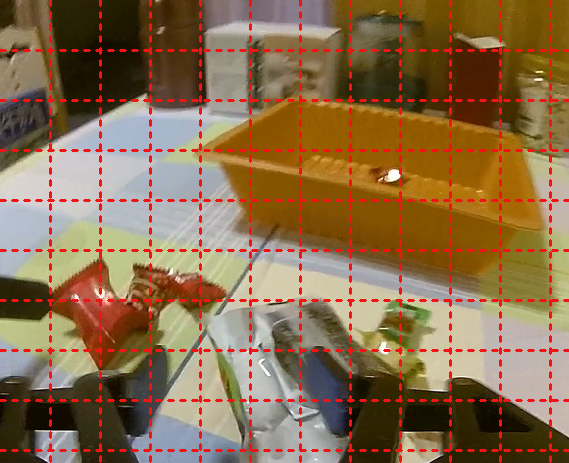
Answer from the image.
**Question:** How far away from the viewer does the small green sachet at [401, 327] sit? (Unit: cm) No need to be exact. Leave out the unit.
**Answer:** 24

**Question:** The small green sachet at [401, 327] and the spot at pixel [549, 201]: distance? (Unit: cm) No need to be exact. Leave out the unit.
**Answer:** 31

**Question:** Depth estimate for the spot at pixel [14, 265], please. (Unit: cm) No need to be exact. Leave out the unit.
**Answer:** 30

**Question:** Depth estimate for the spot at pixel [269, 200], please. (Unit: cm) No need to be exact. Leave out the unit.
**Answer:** 34

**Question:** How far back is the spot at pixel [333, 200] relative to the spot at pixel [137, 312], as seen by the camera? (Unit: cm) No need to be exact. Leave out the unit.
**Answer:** 7

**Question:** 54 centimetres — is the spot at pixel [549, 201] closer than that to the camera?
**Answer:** yes

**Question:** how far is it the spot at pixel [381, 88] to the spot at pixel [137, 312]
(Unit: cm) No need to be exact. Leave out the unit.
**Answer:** 48

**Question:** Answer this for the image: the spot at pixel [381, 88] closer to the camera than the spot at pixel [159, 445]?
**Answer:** no

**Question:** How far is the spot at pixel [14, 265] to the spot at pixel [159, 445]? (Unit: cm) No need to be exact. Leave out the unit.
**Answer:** 22

